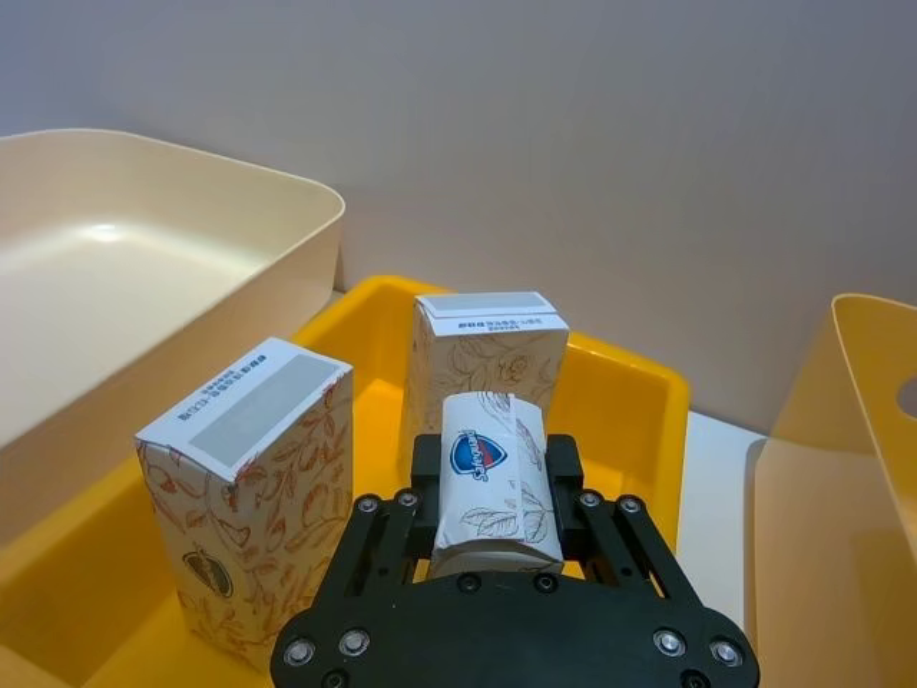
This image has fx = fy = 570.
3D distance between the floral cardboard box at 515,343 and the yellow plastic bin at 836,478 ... 13 cm
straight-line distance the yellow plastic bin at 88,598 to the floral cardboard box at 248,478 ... 8 cm
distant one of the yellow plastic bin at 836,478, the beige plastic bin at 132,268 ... the beige plastic bin
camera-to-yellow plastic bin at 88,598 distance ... 17 cm
